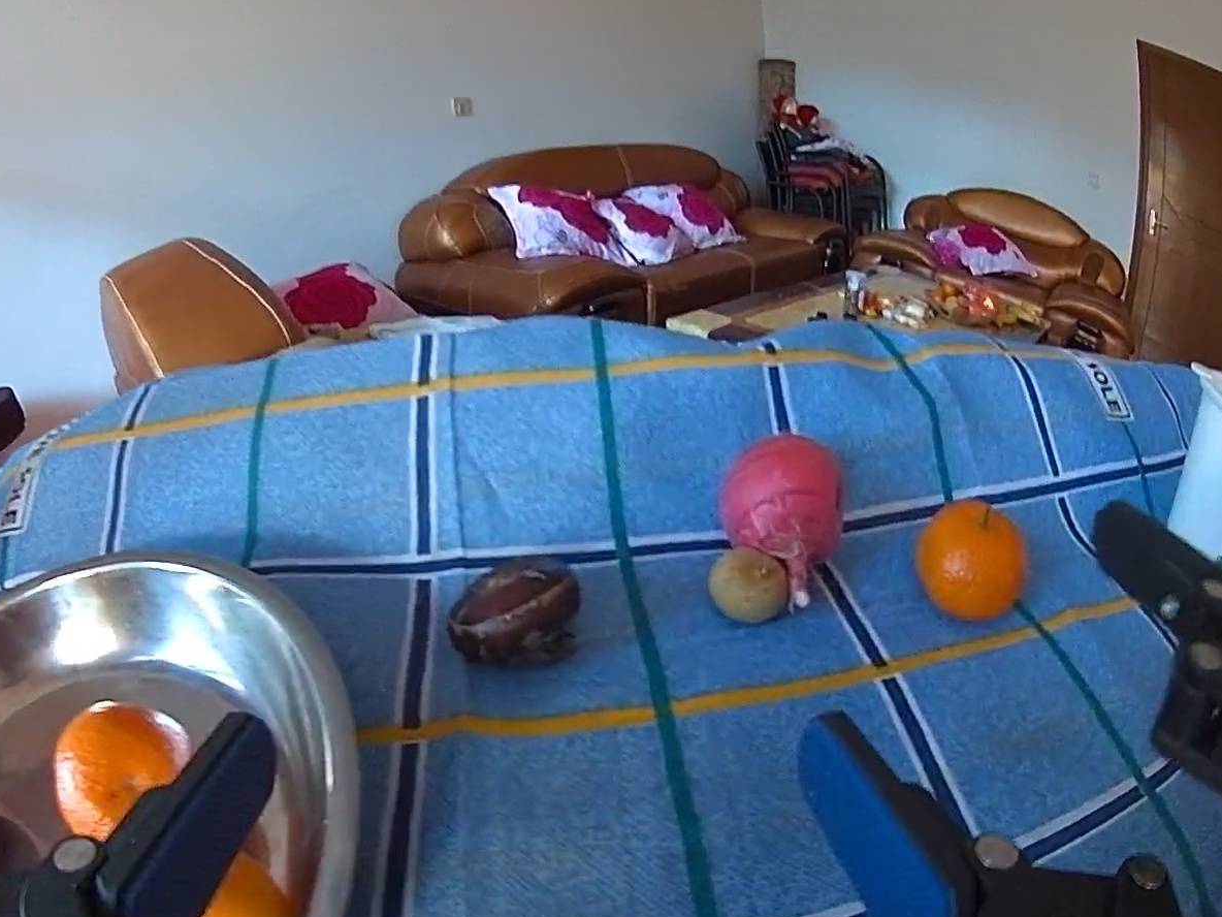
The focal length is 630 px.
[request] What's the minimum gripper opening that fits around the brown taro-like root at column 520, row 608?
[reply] 4.0 cm
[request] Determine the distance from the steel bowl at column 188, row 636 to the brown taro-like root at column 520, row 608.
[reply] 12.5 cm
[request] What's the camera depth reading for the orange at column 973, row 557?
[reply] 18.6 cm
